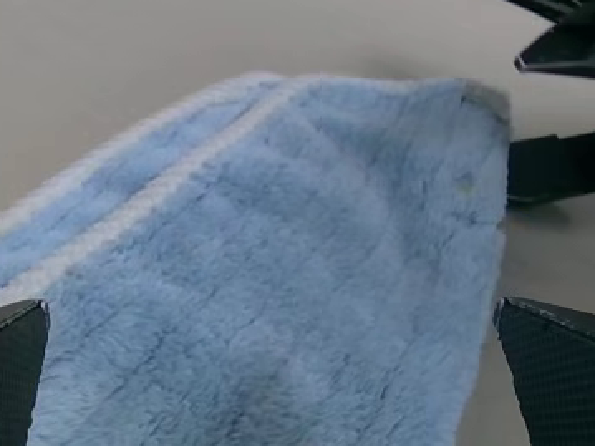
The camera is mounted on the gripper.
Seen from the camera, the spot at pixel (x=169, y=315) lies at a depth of 14.0 cm.
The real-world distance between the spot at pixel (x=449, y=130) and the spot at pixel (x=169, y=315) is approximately 15.0 cm.
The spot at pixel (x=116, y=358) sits 12.7 cm from the camera.
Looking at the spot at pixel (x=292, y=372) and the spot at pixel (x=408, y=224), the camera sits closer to the spot at pixel (x=292, y=372).
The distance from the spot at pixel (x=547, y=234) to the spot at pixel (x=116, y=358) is 19.2 cm.
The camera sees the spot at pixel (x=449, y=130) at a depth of 25.3 cm.
